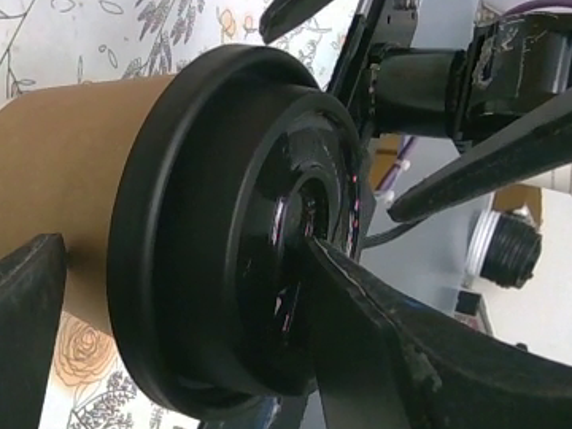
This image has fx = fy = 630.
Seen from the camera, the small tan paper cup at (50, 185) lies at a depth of 0.151 meters.
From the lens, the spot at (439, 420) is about 0.075 meters away.
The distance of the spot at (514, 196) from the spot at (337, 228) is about 1.978 meters.
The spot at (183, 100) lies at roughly 0.123 meters from the camera.
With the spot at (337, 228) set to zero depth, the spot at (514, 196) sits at 1.859 meters.
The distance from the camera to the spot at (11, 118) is 0.179 meters.
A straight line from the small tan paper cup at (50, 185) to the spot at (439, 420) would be 0.112 meters long.
